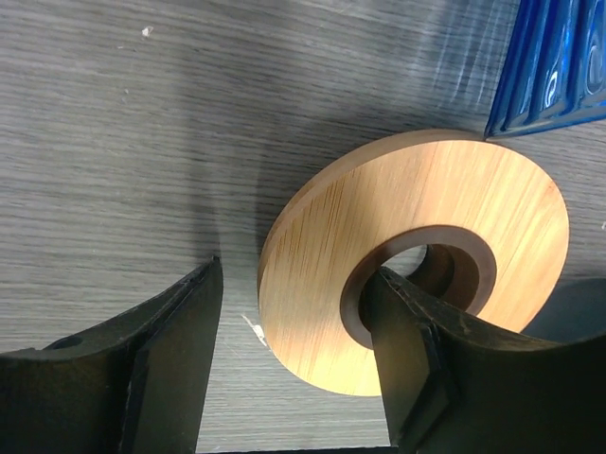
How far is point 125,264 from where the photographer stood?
0.144 metres

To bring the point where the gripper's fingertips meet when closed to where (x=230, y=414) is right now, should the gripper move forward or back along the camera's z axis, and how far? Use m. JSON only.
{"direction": "forward", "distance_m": 0.050}

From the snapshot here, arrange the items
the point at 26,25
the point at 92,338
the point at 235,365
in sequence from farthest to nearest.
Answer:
the point at 235,365 > the point at 26,25 > the point at 92,338

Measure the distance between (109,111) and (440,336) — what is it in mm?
114

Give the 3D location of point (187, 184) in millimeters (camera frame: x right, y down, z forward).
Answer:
(-41, -16, 131)

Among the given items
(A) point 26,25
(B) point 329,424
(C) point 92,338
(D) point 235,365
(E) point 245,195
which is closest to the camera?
(C) point 92,338

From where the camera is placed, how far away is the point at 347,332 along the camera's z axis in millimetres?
141

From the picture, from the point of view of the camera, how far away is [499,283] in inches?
5.55

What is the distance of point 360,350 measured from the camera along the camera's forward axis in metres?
0.148

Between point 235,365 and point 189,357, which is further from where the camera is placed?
point 235,365

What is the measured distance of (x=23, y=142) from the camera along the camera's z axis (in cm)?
11.6

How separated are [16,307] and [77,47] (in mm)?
105

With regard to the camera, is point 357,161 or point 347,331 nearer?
point 357,161

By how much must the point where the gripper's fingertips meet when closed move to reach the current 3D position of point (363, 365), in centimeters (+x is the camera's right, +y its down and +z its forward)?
(2.8, 3.8, 0.4)

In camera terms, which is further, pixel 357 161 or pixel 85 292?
pixel 85 292

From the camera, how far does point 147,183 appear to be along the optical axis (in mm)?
129

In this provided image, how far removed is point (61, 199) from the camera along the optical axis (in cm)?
12.7

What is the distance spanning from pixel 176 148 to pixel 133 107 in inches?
0.70

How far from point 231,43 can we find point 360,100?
45mm

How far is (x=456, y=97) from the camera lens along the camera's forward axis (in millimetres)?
130

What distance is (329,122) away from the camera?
12.7 centimetres

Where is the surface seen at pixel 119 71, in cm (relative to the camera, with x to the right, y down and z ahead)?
(-5.5, -4.7, 11.0)

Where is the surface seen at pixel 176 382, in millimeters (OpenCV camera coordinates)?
(-32, 39, 93)

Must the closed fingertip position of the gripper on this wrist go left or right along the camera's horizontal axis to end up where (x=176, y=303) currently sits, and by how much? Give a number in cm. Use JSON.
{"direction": "left", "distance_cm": 3.1}

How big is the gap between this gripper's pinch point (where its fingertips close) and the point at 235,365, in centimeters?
6.5

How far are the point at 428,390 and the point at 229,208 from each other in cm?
9.0
